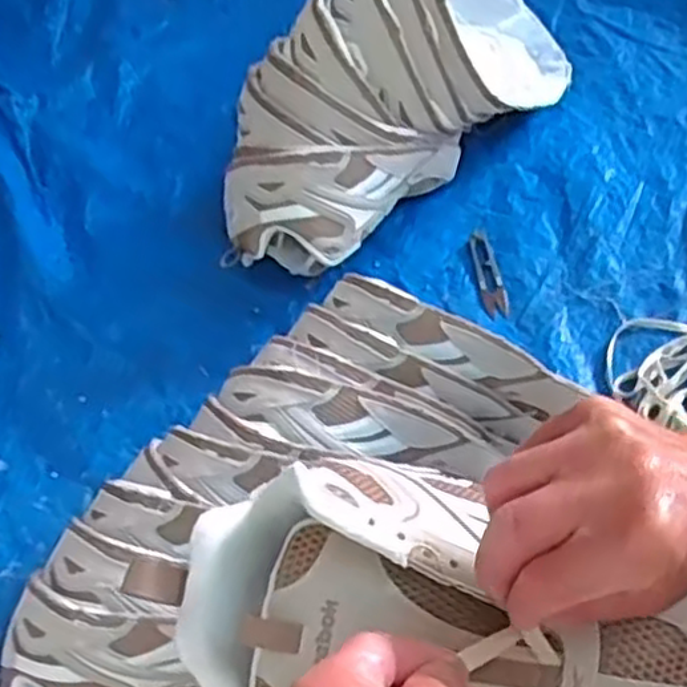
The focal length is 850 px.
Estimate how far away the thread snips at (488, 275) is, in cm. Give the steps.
Endpoints: (473, 233), (499, 317)
Physical span ≈ 9.0 cm
Span in pixels = √((499 - 473)² + (317 - 233)²) = 88 px
Depth = focal length × physical span / span in pixels = 850 × 9.0 / 88 = 86.9 cm
